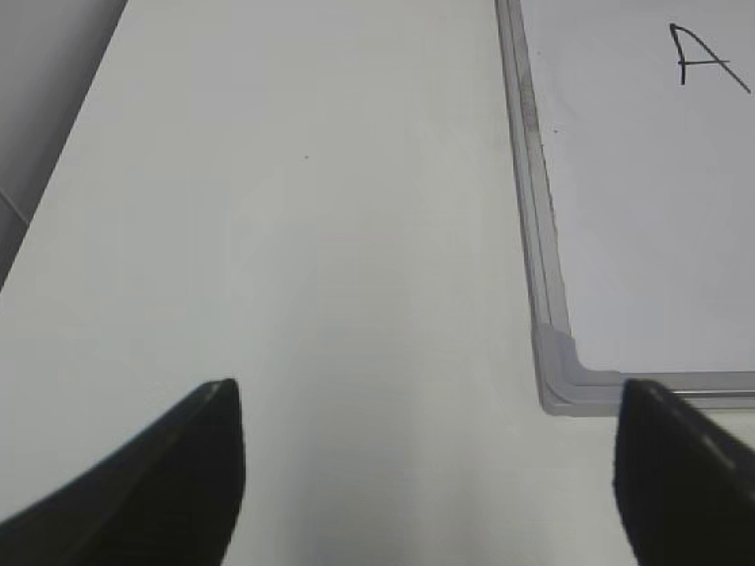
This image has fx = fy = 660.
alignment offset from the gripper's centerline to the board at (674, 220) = Right: 6.6 inches, down: 2.3 inches
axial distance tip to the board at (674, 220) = 12.0 inches
